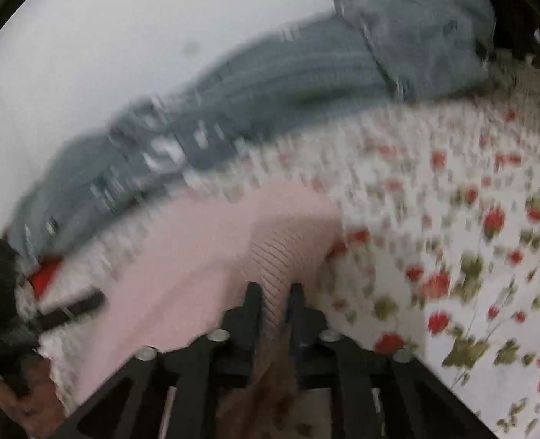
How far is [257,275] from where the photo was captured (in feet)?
0.381

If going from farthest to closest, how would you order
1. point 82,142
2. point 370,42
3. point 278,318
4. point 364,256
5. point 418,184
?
1. point 82,142
2. point 370,42
3. point 418,184
4. point 364,256
5. point 278,318

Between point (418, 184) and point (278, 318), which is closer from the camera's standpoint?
point (278, 318)

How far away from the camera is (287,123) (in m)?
0.394

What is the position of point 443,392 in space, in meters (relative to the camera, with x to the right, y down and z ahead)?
(0.052, 0.052, 0.042)

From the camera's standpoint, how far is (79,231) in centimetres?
55.9

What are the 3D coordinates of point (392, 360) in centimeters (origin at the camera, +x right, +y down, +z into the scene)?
(4.2, 4.8, 6.2)

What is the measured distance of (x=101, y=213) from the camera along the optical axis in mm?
533

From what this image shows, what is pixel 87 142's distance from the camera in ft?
1.827

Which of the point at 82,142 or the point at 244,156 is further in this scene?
the point at 82,142

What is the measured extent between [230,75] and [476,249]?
18.43 inches

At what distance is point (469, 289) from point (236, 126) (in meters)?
0.412

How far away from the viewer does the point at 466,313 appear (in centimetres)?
8.9

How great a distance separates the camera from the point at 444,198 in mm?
161

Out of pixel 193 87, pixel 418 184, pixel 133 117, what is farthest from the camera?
pixel 193 87

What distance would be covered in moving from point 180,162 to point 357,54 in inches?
15.23

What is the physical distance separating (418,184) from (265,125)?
0.292m

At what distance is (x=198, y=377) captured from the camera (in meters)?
0.056

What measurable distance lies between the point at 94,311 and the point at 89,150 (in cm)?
60.7

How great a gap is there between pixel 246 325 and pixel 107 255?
523 mm

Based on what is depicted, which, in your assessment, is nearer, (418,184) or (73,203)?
(418,184)

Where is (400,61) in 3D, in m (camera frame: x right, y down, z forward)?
(0.208, -0.260, 0.276)

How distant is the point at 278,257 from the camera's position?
119 millimetres
